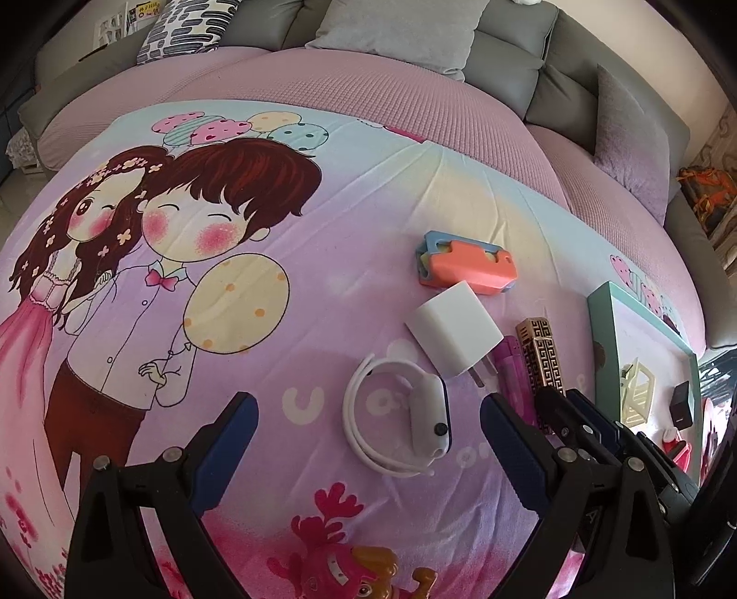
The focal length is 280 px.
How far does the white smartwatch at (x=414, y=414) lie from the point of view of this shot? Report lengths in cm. It's 13.2 centimetres away.
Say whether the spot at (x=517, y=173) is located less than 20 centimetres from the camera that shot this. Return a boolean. False
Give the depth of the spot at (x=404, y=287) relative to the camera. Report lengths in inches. 6.8 inches, roughly.
